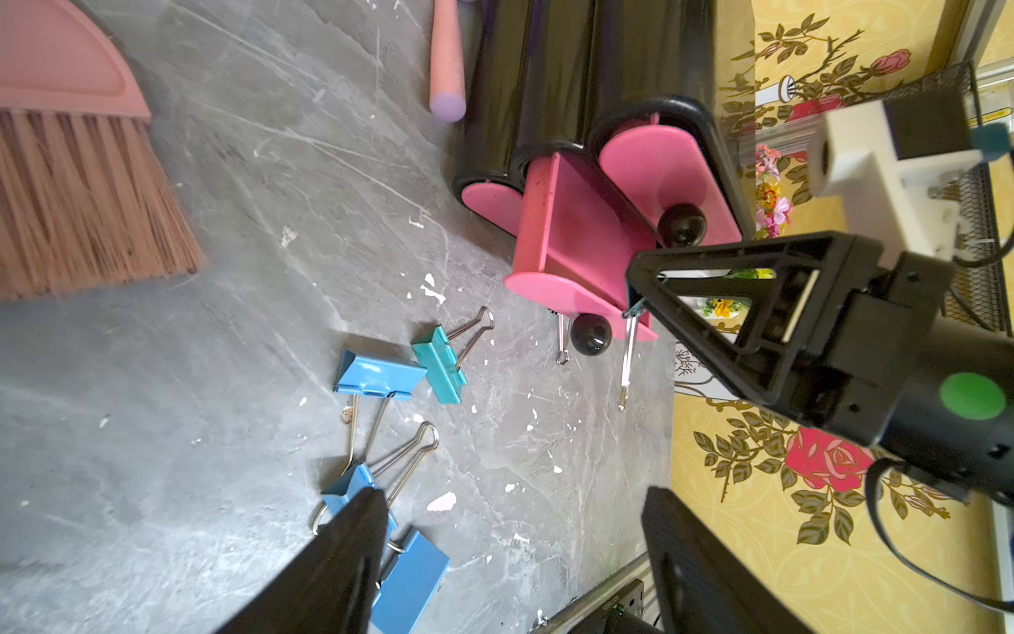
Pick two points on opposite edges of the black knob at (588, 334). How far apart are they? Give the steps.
True span: about 3.0 cm
Opposite edges: (570, 334), (611, 334)
Span in the image = 611 - 570 = 41 px
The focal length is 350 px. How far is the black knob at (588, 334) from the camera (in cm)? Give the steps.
Distance = focal length * true span / span in the image = 350 * 3.0 / 41 = 25.6 cm
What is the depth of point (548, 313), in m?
0.380
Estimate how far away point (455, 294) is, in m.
0.285
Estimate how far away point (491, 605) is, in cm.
30.4
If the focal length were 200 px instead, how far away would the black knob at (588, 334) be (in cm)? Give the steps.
Distance = focal length * true span / span in the image = 200 * 3.0 / 41 = 14.6 cm
